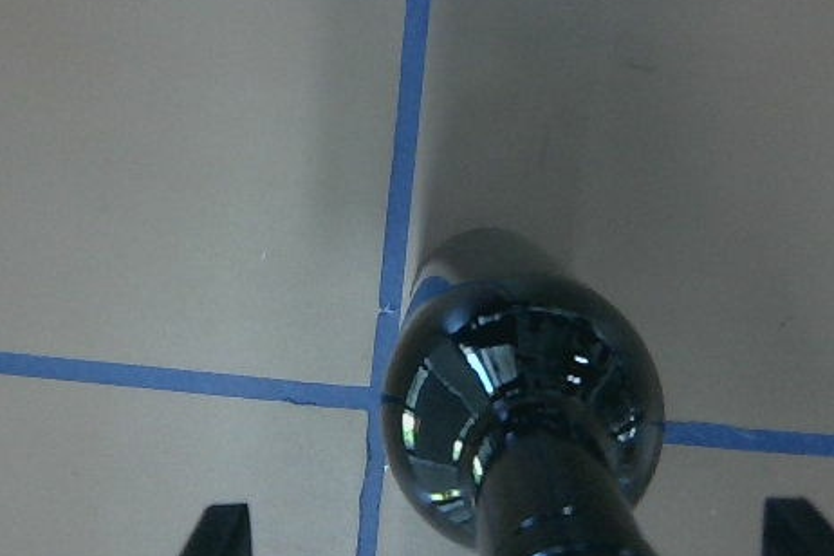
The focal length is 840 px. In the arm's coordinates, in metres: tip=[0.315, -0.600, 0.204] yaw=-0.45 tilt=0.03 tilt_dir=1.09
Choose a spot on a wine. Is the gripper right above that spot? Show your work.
Wine: pixel (513, 390)
Where the gripper would land: (501, 521)
Offset right in the picture ≈ 0.006 m
Offset up in the picture ≈ 0.016 m
Picture right, in the arm's axes = (cos(yaw), sin(yaw)) = (cos(-0.45), sin(-0.45)) = (0.900, -0.435)
Picture up, in the arm's axes = (-sin(yaw), cos(yaw)) = (0.435, 0.900)
Move = offset right * picture right + offset up * picture up = 0.006 * (0.900, -0.435) + 0.016 * (0.435, 0.900) = (0.012, 0.012) m
Target = tip + move = (0.315, -0.600) + (0.012, 0.012) = (0.327, -0.588) m
Length of the move = sqrt(0.012^2 + 0.012^2) = 0.017 m
Lined up (within 0.02 m)? 0.017 < 0.02, so yes
